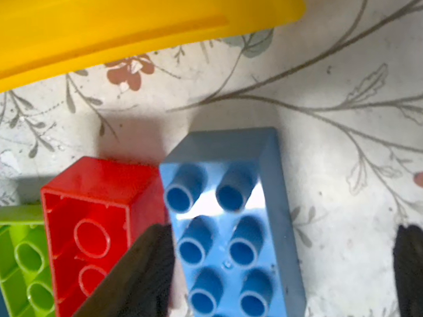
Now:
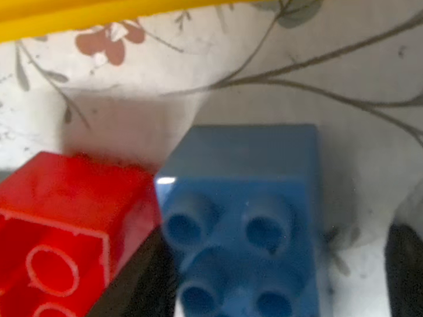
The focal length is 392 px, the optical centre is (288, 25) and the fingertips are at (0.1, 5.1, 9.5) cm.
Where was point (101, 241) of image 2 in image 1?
[124, 211]
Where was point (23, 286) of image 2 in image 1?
[71, 252]
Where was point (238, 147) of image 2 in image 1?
[219, 144]
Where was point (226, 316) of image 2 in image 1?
[212, 268]
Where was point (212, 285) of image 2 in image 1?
[200, 241]
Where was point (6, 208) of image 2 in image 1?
[60, 191]
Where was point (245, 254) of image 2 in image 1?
[222, 219]
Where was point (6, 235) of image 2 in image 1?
[60, 211]
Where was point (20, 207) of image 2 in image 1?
[70, 190]
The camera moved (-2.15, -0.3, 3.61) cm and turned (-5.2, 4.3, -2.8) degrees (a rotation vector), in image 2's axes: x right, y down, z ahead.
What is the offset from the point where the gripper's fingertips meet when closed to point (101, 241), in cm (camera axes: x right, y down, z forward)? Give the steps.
Same point in image 1: (124, 211)
Lens distortion: small
With the camera's turn undone = (124, 211) rotated by (5.2, -4.3, 2.8) degrees = (87, 166)
Parallax in y = 166 - 241 = -75 px
Pixels from centre = 166 - 25 = 141 px
Depth = (focal length × move down - pixels from centre × move ahead) / parallax = (392 × (-0.3) - 141 × 3.61) / (-75) = (-117.6 - 509.01) / (-75) = -626.61 / (-75) = 8.4 cm
Right of the camera ≈ -4.0 cm
Down from the camera ≈ 4.3 cm
Offset = (right, down, depth) - fingertips = (-4.0, 4.3, 8.4) - (0.1, 5.1, 9.5) = (-4.1, -0.8, -1.1) cm
Between the fingers? maybe
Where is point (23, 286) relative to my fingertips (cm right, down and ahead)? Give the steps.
Same point in image 1: (71, 252)
Lens distortion: small
With the camera's turn undone = (71, 252) rotated by (5.2, -4.3, 2.8) degrees = (32, 204)
Parallax in y = 204 - 286 = -82 px
Pixels from centre = 204 - 25 = 179 px
Depth = (focal length × move down - pixels from centre × move ahead) / parallax = (392 × (-0.3) - 179 × 3.61) / (-82) = (-117.6 - 646.19) / (-82) = -763.79 / (-82) = 9.3 cm
Right of the camera ≈ -6.3 cm
Down from the camera ≈ 5.8 cm
Offset = (right, down, depth) - fingertips = (-6.3, 5.8, 9.3) - (0.1, 5.1, 9.5) = (-6.4, 0.7, -0.2) cm
Between the fingers? no
